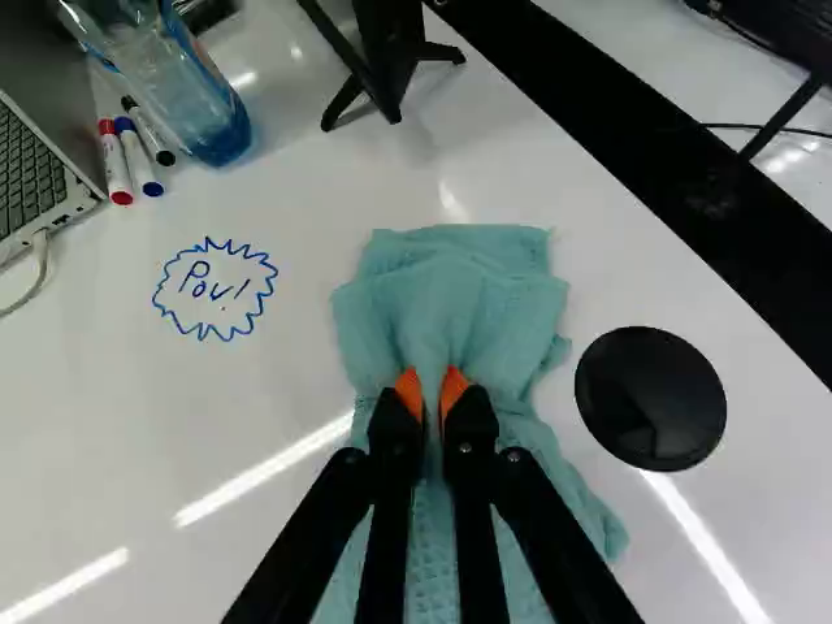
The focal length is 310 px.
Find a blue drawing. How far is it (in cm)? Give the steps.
Position in the image: (215, 286)
Opposite edges: (197, 337), (232, 242)
Size in the image = √((232 − 197)² + (337 − 242)²) = 101 px
Actual size ≈ 8.5 cm
Depth = focal length × actual size / size in the image = 310 × 8.5 / 101 = 26.1 cm
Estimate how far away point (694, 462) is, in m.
0.182
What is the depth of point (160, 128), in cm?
25.3
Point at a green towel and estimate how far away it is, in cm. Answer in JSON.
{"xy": [469, 298], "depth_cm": 20.5}
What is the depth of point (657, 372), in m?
0.198
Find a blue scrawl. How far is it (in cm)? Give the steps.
Position in the image: (203, 328)
Opposite edges: (188, 333), (236, 249)
Size in the image = √((236 − 188)² + (333 − 249)²) = 97 px
Actual size ≈ 7.8 cm
Depth = focal length × actual size / size in the image = 310 × 7.8 / 97 = 24.9 cm
